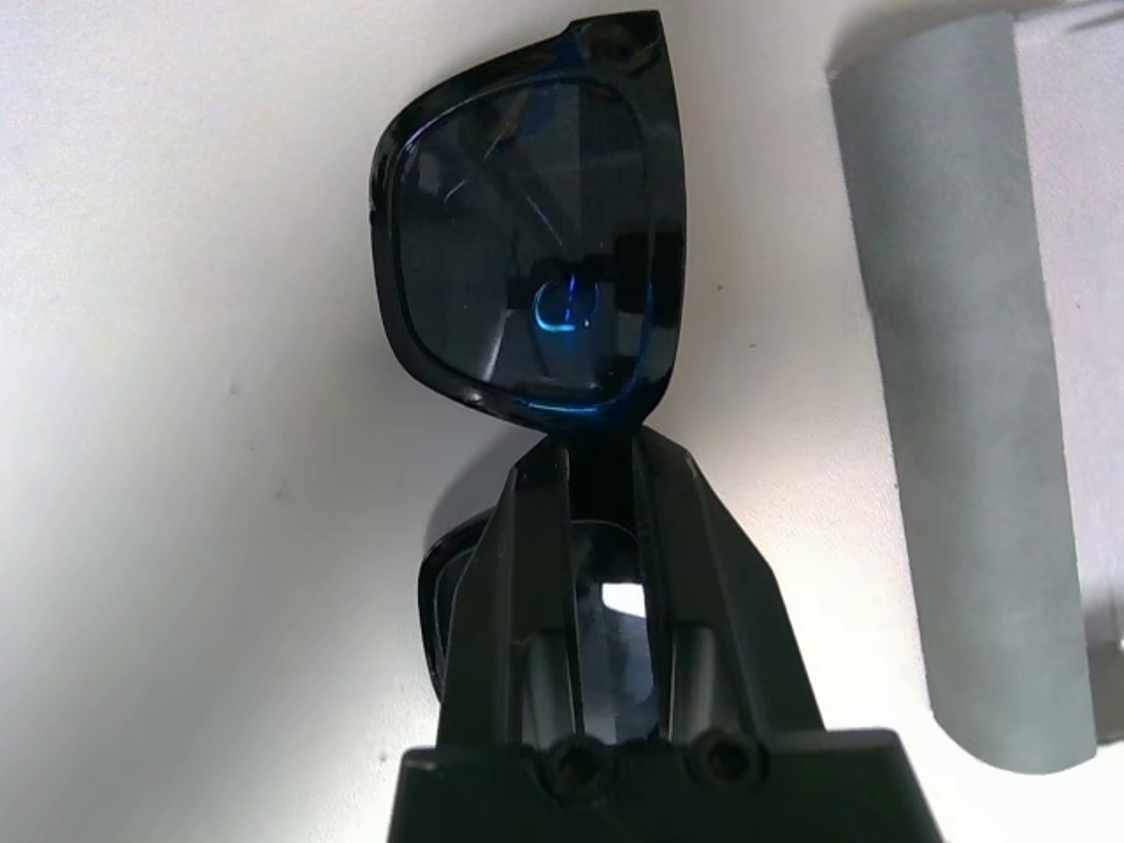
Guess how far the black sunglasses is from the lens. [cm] 11.5
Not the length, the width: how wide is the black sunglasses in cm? 5.4
